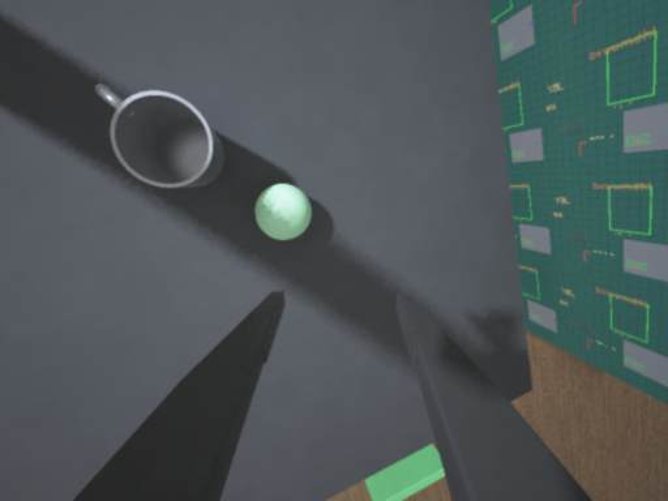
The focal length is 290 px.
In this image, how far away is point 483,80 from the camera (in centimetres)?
41.8

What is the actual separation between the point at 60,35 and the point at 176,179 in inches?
6.54

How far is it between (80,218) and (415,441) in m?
0.619

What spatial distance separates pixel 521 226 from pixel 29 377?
34.56 inches

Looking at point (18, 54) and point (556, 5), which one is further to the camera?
point (556, 5)

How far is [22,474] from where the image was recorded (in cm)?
36.8

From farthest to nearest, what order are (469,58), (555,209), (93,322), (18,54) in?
(555,209) → (469,58) → (93,322) → (18,54)

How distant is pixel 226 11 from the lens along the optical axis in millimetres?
321

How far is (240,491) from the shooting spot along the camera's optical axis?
1.504 ft

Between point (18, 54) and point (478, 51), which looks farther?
point (478, 51)

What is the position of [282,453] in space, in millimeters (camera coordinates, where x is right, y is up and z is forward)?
(-82, -324, 464)

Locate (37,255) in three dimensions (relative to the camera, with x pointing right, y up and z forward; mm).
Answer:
(-330, -5, 323)

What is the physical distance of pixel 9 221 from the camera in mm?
310

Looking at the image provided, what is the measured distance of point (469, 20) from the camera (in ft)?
1.293

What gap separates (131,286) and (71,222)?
3.67 inches

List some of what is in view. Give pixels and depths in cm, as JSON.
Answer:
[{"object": "ball", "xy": [283, 212], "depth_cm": 31.8}, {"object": "mug", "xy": [163, 138], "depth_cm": 32.8}]

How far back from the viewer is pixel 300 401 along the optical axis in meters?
0.452

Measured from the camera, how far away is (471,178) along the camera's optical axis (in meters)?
0.447
